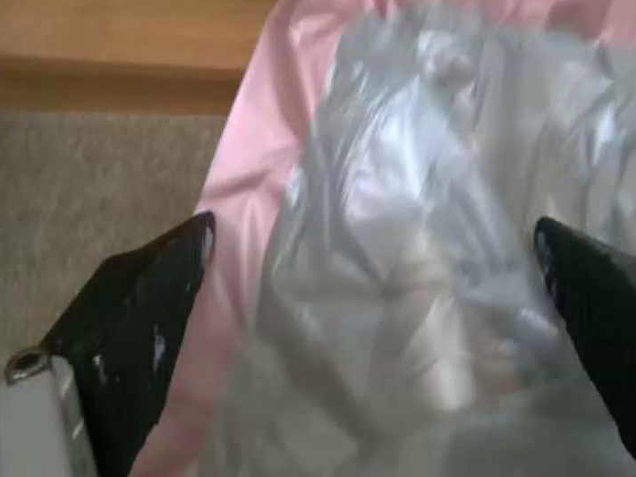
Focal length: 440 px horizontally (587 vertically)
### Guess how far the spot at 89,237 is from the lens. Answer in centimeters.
37.5 cm

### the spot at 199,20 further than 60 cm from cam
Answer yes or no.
No

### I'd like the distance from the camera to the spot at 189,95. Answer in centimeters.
39.1 cm

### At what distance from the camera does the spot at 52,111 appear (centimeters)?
38.7 cm

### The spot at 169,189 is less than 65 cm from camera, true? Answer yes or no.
Yes

